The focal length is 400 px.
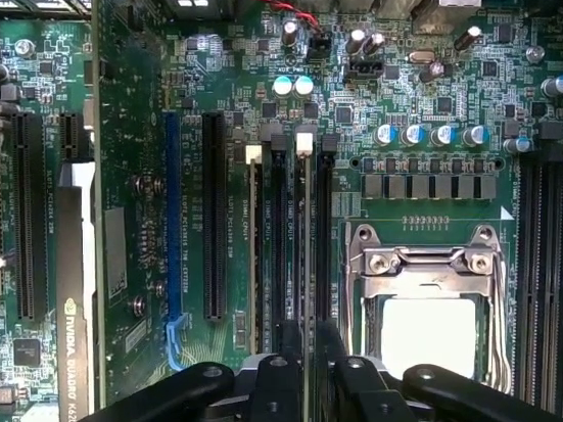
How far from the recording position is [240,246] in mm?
182

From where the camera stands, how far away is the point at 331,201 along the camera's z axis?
0.590 ft

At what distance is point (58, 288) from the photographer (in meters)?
0.11

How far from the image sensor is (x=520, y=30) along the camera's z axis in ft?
0.60

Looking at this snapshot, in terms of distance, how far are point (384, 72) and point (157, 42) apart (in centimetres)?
9.8

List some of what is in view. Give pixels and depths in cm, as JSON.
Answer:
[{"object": "processor socket", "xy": [426, 308], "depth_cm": 18.0}, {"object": "white latch", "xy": [253, 153], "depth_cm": 16.0}, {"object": "motherboard", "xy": [433, 94], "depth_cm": 18.2}]

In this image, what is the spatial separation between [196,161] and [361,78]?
3.24 inches

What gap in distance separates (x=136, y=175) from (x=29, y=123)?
0.07 meters

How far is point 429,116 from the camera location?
0.18 meters

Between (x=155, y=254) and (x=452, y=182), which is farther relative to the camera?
(x=452, y=182)

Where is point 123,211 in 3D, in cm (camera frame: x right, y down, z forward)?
(-4.9, 0.0, 12.5)

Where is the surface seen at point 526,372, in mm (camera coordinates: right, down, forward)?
(115, 76, 188)

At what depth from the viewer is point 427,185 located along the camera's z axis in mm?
179

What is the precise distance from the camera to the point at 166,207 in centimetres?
17.1

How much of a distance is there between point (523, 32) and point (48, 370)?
0.876ft

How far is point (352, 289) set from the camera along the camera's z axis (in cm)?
18.2

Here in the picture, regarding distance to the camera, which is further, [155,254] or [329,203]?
[329,203]
